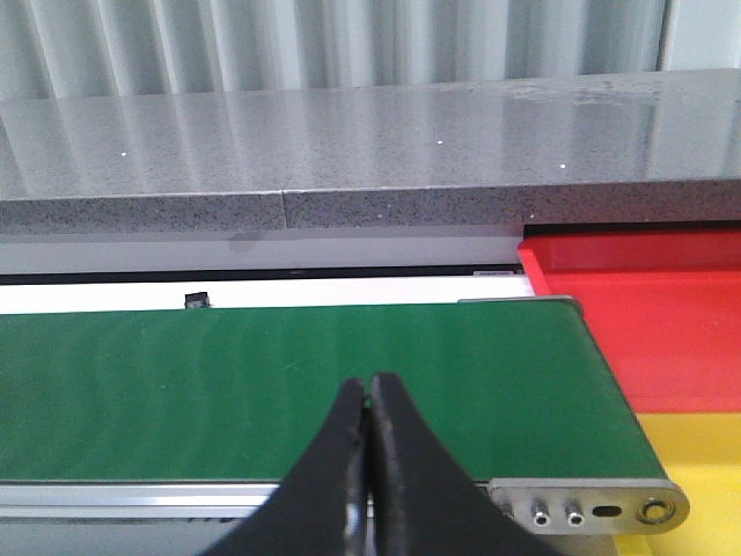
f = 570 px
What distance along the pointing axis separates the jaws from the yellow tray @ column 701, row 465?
About 6.6 inches.
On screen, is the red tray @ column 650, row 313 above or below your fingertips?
Above.
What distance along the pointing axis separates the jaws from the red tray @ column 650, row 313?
About 13.0 inches.
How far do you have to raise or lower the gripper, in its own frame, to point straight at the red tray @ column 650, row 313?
5.2 inches down.
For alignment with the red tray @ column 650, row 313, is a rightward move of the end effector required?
Yep.
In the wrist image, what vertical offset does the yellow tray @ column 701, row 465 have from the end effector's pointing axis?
5.9 inches down.
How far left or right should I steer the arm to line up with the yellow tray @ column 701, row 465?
7.3 inches to the right.
